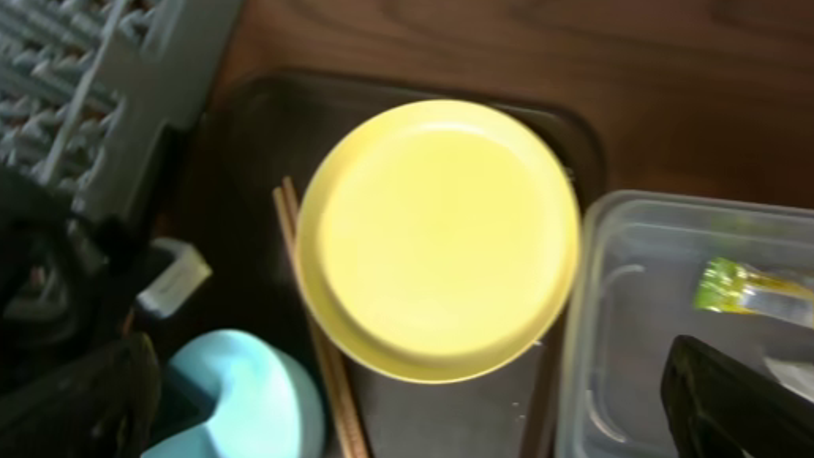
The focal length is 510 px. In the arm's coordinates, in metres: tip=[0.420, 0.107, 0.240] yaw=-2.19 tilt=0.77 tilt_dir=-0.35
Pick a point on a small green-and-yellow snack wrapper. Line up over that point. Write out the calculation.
Small green-and-yellow snack wrapper: pixel (784, 294)
Spot straight below the gripper: (502, 364)
Error right in the picture: about 0.146 m
Error up in the picture: about 0.035 m
Picture right, in the arm's axes = (cos(yaw), sin(yaw)) = (cos(-2.19), sin(-2.19)) = (-0.580, -0.814)
Picture up, in the arm's axes = (-sin(yaw), cos(yaw)) = (0.814, -0.580)
Move = error right * picture right + error up * picture up = 0.146 * (-0.580, -0.814) + 0.035 * (0.814, -0.580) = (-0.056, -0.139) m
Target = tip + move = (0.420, 0.107) + (-0.056, -0.139) = (0.364, -0.032) m
Length of the move = sqrt((-0.056)^2 + (-0.139)^2) = 0.150 m
Lined up already (within 0.02 m)? 0.150 >= 0.02, so no
